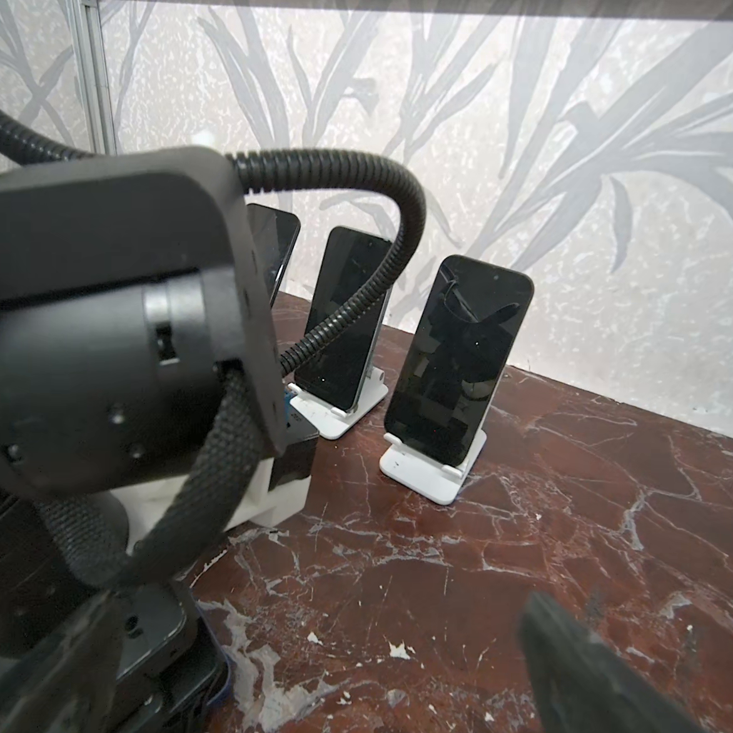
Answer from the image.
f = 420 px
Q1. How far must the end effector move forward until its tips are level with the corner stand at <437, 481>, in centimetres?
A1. ~21.2 centimetres.

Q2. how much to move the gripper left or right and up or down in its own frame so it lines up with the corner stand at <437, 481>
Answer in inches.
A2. Right 3.8 inches; down 5.6 inches.

